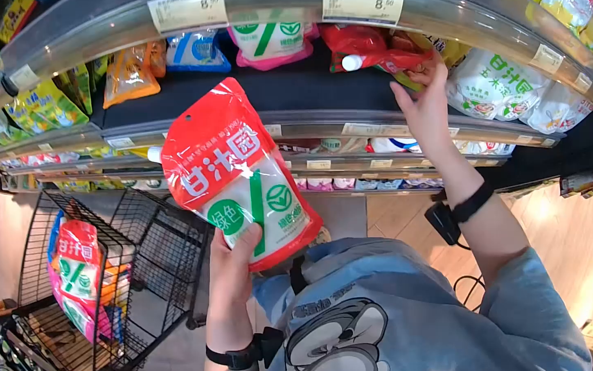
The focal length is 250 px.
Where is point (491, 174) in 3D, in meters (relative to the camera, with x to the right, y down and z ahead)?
(0.846, -0.038, 0.844)

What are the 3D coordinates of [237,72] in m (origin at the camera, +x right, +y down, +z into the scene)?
(-0.107, -0.208, 0.422)

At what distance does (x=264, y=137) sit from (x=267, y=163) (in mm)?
32

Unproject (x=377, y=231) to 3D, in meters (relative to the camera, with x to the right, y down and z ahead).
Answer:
(0.491, 0.279, 1.457)

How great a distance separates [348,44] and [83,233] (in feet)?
2.321

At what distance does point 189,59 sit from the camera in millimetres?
392

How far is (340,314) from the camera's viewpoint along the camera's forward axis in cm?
32.0

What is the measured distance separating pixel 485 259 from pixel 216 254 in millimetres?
370

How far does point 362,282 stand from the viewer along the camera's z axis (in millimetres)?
351

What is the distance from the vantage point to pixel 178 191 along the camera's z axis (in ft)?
0.923

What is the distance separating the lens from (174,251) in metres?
1.116

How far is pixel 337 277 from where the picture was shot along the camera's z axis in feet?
1.272

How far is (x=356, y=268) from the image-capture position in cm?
38.6

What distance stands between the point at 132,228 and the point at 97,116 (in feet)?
2.964

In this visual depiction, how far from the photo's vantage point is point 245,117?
288 mm

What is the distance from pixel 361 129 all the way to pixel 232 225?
0.276 meters

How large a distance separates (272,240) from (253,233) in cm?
2.7

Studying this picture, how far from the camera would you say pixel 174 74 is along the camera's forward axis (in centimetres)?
41.8
